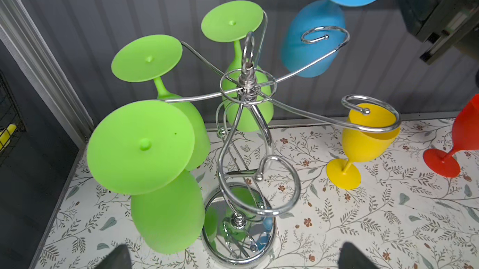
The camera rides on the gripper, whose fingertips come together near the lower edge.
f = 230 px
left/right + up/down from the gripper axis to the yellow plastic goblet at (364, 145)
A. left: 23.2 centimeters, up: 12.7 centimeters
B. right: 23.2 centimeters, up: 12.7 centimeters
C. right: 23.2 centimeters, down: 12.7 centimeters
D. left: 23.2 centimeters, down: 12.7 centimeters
C.
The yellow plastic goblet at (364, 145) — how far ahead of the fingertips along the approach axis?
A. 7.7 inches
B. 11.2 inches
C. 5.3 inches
B.
